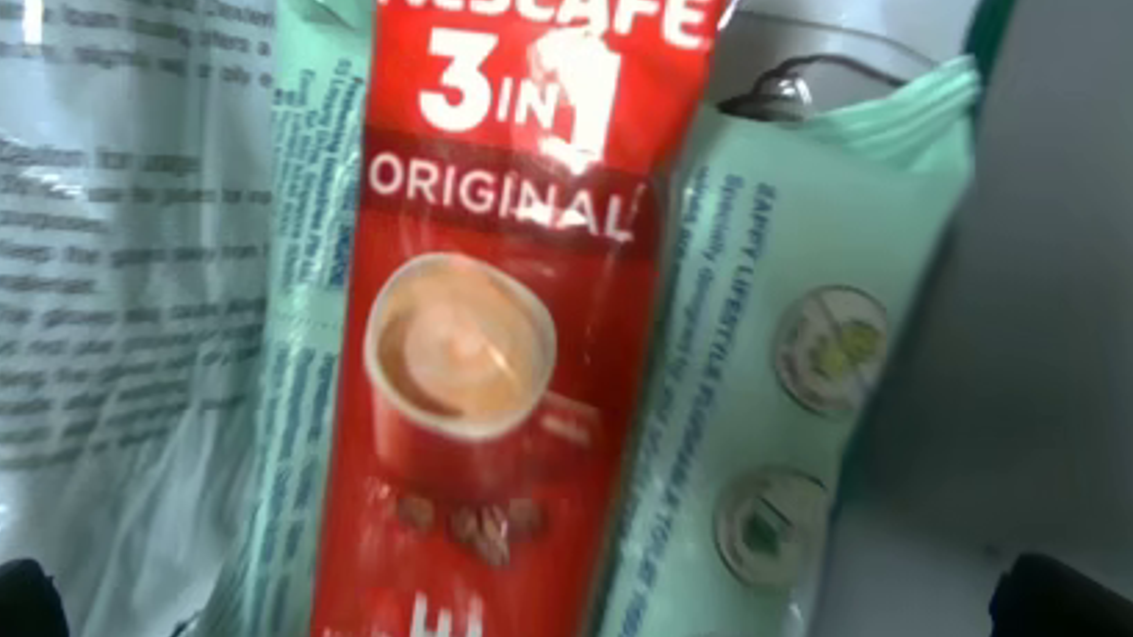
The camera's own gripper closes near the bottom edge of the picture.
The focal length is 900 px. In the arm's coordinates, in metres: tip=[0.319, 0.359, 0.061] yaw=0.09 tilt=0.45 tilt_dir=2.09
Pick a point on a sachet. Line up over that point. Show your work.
Sachet: at (505, 317)
Going straight down, the gripper lands at: (526, 608)
Gap right in the picture ≈ 0.001 m
Gap up in the picture ≈ 0.032 m
Picture right, in the arm's axes = (cos(yaw), sin(yaw)) = (cos(0.09), sin(0.09)) = (0.996, 0.090)
Picture up, in the arm's axes = (-sin(yaw), cos(yaw)) = (-0.090, 0.996)
Move = gap right * picture right + gap up * picture up = 0.001 * (0.996, 0.090) + 0.032 * (-0.090, 0.996) = (-0.002, 0.032) m
Goal = tip + move = (0.319, 0.359) + (-0.002, 0.032) = (0.317, 0.391) m
Distance to move = sqrt((-0.002)^2 + 0.032^2) = 0.032 m
Lined up to begin with (within 0.02 m)? 0.032 >= 0.02, so no
